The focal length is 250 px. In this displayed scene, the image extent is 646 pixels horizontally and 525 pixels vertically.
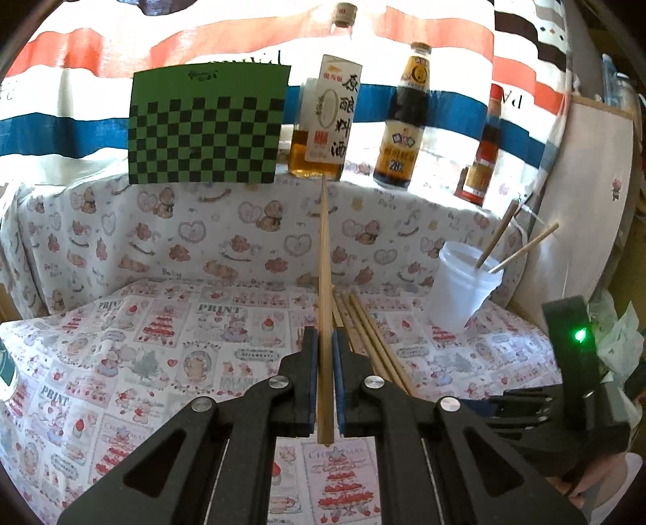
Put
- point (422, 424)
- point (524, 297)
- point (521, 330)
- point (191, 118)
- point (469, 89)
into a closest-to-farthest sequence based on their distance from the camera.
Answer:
point (422, 424) < point (191, 118) < point (469, 89) < point (521, 330) < point (524, 297)

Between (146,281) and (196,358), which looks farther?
(146,281)

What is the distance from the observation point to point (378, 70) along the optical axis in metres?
0.260

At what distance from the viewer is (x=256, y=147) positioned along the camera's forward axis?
22.3 cm

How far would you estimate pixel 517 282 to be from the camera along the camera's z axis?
1.374 ft

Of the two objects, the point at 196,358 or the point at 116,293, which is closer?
the point at 196,358

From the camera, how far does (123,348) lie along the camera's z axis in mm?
189

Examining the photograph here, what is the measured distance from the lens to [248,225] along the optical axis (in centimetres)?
28.0

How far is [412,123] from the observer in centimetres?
28.8

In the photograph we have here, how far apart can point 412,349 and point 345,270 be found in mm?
144

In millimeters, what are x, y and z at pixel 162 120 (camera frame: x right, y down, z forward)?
(-160, -151, 178)

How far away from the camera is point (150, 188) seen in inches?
8.96

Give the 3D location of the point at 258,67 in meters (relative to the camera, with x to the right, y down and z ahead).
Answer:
(-0.060, -0.194, 0.173)

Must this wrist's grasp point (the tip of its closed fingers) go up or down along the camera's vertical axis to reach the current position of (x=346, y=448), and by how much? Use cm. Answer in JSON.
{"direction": "down", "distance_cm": 10.6}

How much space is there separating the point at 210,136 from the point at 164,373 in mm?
233

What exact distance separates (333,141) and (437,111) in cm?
17.2

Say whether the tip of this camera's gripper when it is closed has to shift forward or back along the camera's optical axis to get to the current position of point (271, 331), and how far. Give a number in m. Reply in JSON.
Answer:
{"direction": "forward", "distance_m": 0.132}

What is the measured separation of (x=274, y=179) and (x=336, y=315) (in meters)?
0.174

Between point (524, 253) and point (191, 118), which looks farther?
point (524, 253)

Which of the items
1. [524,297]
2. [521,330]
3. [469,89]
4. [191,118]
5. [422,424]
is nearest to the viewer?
[422,424]

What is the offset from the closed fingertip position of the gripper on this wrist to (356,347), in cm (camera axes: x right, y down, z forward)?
(3.9, 5.0, 13.3)

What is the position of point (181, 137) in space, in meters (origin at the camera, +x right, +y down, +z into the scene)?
(-0.141, -0.133, 0.196)

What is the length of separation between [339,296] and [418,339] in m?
0.123

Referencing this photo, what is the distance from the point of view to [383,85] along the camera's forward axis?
276 mm

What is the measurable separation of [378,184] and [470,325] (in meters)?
0.253

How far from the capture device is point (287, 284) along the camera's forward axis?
34.3 centimetres

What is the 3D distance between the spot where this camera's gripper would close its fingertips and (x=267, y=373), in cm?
11.5
